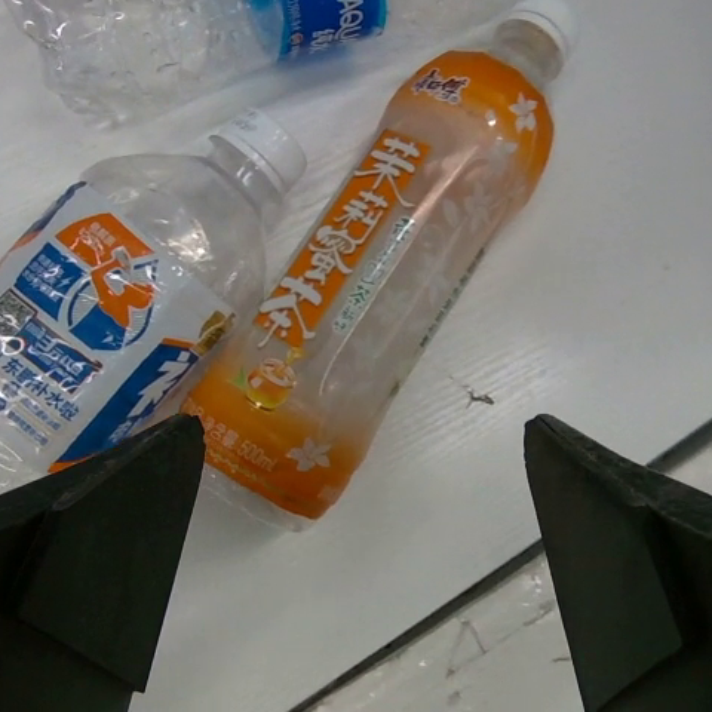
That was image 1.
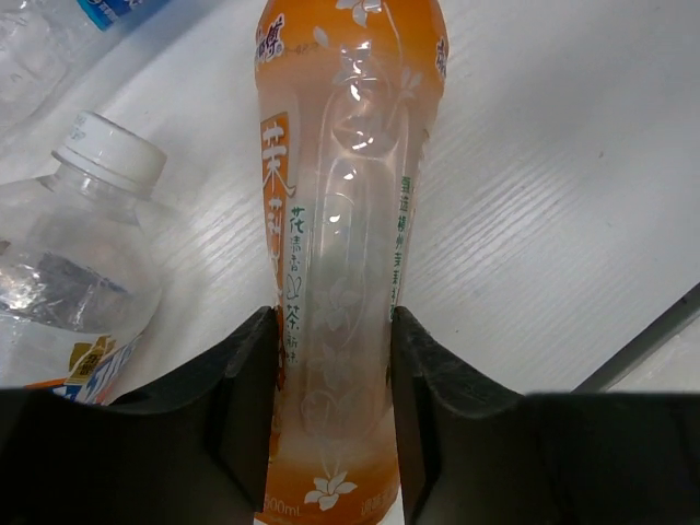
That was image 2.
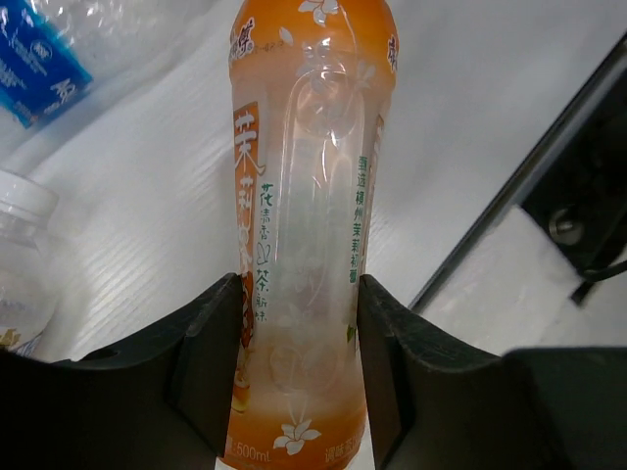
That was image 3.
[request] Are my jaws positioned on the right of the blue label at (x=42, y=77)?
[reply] Yes.
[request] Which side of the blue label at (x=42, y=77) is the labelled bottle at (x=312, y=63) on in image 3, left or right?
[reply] right
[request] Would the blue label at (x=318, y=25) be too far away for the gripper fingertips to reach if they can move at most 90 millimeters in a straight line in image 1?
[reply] Yes.
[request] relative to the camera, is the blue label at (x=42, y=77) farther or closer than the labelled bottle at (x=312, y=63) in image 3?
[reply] farther
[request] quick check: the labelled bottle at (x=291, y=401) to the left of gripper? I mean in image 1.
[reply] Yes.
